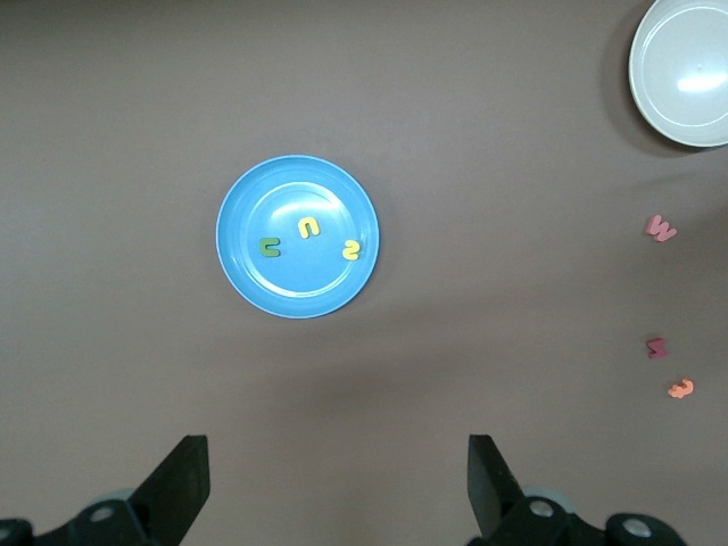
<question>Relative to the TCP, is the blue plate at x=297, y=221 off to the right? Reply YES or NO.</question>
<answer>NO</answer>
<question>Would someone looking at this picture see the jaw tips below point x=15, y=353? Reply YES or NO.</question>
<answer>YES.</answer>
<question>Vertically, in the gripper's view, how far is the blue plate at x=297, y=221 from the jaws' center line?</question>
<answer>Offset is 3.9 inches up.</answer>
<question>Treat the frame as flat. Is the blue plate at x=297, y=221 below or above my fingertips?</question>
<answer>The blue plate at x=297, y=221 appears above the fingertips in the frame.</answer>
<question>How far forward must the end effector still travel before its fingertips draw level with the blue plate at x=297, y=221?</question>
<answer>About 15.5 inches, forward only.</answer>
